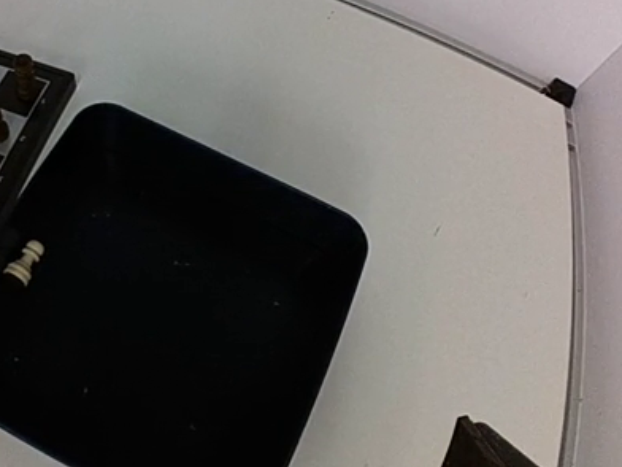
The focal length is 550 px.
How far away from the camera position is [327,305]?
1.059 feet

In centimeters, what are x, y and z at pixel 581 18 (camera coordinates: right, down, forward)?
(27.3, -20.1, 46.5)

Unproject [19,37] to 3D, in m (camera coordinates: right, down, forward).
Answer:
(-0.217, -0.148, 0.351)

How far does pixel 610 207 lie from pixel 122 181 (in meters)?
0.40

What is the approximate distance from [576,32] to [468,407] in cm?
37.4

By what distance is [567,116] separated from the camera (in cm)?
51.7

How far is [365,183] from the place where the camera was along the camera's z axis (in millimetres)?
396

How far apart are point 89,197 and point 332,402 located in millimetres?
198

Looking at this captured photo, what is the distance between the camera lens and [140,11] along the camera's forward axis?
0.40 m

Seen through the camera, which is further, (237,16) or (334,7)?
(334,7)

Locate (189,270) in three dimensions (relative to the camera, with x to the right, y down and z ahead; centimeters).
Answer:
(-7.4, 2.3, 32.7)

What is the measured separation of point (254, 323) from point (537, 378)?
0.22 metres

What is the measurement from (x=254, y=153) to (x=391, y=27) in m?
0.20

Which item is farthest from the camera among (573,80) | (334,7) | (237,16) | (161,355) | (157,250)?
(573,80)

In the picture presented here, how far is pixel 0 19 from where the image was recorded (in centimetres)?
35.1

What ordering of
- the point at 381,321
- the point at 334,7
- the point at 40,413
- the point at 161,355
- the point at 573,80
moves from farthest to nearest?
1. the point at 573,80
2. the point at 334,7
3. the point at 381,321
4. the point at 161,355
5. the point at 40,413

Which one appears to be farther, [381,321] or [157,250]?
[381,321]

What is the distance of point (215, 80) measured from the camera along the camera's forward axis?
1.280 feet

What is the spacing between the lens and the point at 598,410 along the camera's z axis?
1.215 ft

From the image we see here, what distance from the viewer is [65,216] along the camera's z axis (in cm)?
31.1

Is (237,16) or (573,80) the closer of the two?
(237,16)

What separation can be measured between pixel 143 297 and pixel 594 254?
1.217 ft

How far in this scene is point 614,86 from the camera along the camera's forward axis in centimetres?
47.5
